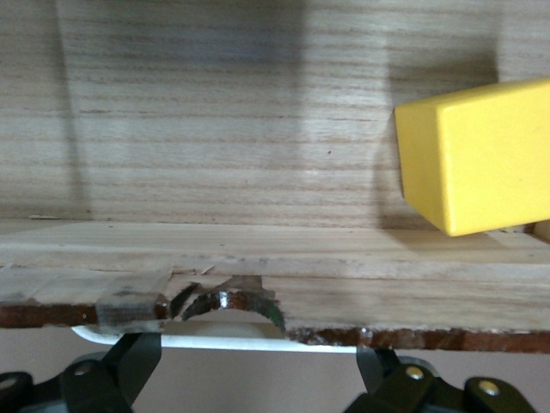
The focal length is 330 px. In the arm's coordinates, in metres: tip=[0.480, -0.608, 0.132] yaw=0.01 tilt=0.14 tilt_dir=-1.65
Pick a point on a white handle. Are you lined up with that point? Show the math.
White handle: at (259, 342)
Going straight down, the gripper lands at: (256, 336)
Gap right in the image ≈ 0.002 m
Gap up in the image ≈ 0.001 m
Image right, in the arm's axes = (cos(yaw), sin(yaw)) = (cos(0.01), sin(0.01)) = (1.000, 0.010)
Image up, in the arm's axes = (-sin(yaw), cos(yaw)) = (-0.010, 1.000)
Move = gap right × image right + gap up × image up = 0.002 × (1.000, 0.010) + 0.001 × (-0.010, 1.000) = (0.002, 0.001) m
Goal = tip + move = (0.480, -0.608) + (0.002, 0.001) = (0.482, -0.607) m
Length of the move = √(0.002² + 0.001²) = 0.002 m
Lined up (within 0.02 m)? 0.002 < 0.02, so yes
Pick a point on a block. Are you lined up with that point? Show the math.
Block: at (477, 163)
Going straight down, the gripper lands at: (256, 336)
Gap right in the image ≈ 0.082 m
Gap up in the image ≈ 0.085 m
Image right, in the arm's axes = (cos(yaw), sin(yaw)) = (cos(0.01), sin(0.01)) = (1.000, 0.010)
Image up, in the arm's axes = (-sin(yaw), cos(yaw)) = (-0.010, 1.000)
Move = gap right × image right + gap up × image up = 0.082 × (1.000, 0.010) + 0.085 × (-0.010, 1.000) = (0.081, 0.086) m
Goal = tip + move = (0.480, -0.608) + (0.081, 0.086) = (0.561, -0.522) m
Length of the move = √(0.081² + 0.086²) = 0.118 m
Lined up (within 0.02 m)? 0.118 ≥ 0.02, so no
